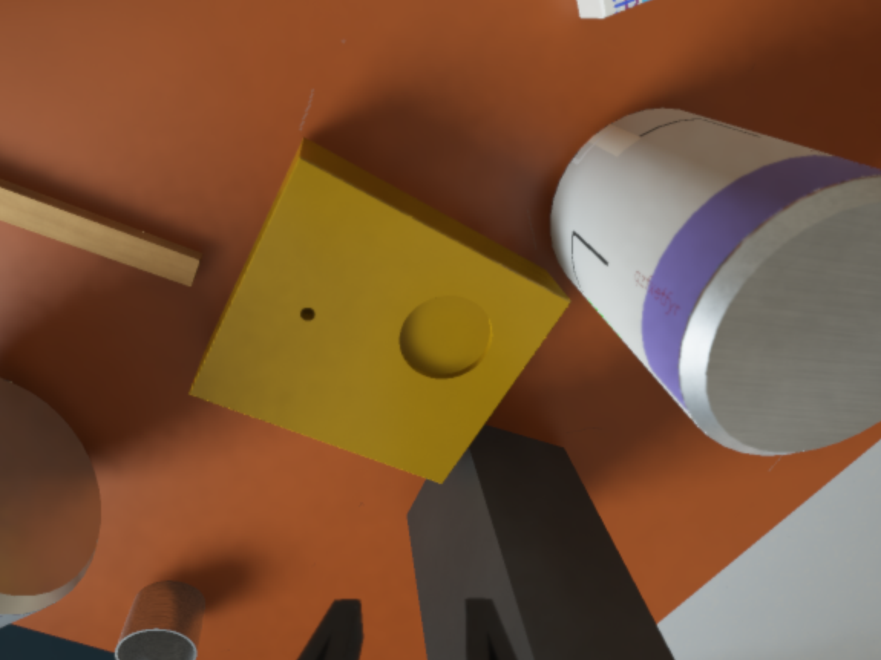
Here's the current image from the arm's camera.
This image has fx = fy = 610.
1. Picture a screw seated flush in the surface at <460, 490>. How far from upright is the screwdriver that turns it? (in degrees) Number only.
90
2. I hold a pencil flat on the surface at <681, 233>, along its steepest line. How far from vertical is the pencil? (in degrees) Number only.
0
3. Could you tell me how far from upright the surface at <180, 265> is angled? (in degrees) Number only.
90
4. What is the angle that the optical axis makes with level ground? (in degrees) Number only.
62
